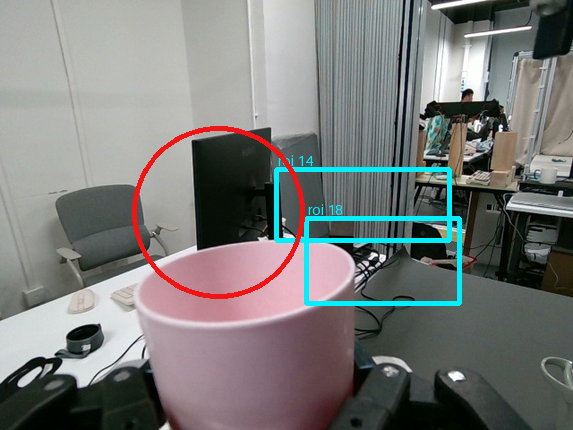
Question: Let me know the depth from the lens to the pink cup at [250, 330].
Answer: Around 3.2in.

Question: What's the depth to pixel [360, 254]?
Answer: Around 46.8in.

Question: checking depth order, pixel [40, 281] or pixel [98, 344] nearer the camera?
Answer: Pixel [98, 344].

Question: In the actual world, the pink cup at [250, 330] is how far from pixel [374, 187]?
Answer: Around 96.5in.

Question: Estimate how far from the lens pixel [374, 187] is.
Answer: Around 96.2in.

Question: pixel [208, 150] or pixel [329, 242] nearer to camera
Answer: Pixel [208, 150].

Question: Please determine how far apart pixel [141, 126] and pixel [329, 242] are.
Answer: Around 67.5in.

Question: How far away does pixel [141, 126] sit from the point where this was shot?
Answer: Around 89.4in.

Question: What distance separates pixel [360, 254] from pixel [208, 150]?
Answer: Around 27.2in.

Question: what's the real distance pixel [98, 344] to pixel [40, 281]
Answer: Around 58.0in.

